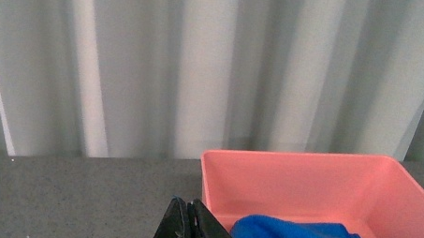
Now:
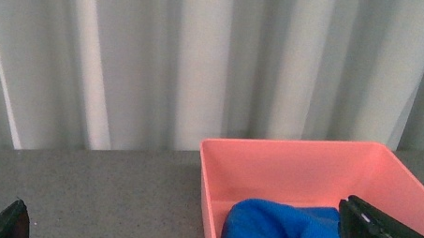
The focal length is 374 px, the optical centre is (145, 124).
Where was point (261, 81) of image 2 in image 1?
[265, 88]
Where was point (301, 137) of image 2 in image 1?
[306, 145]
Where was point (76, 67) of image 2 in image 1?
[72, 72]
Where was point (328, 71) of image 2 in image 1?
[335, 79]
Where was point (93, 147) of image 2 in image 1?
[89, 154]
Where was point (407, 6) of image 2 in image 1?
[420, 12]
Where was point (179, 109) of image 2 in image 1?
[179, 115]
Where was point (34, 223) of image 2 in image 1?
[26, 236]
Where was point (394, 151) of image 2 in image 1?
[402, 162]
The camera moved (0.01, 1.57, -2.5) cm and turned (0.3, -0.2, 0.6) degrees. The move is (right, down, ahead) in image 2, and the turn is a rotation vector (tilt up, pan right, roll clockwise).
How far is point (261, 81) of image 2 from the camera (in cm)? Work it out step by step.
In image 1: (265, 88)
Lens distortion: small
Corrected for the turn = (265, 88) rotated by (-0.3, 0.2, -0.6) degrees = (266, 89)
Shift in y = 89 - 81 = 8 px, too small to triangulate
Depth by eye ≈ 65.8 cm
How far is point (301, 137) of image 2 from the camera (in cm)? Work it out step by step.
In image 1: (306, 145)
Lens distortion: small
Corrected for the turn = (306, 145) rotated by (-0.3, 0.2, -0.6) degrees = (308, 145)
Shift in y = 145 - 137 = 8 px, too small to triangulate
Depth by eye ≈ 65.8 cm
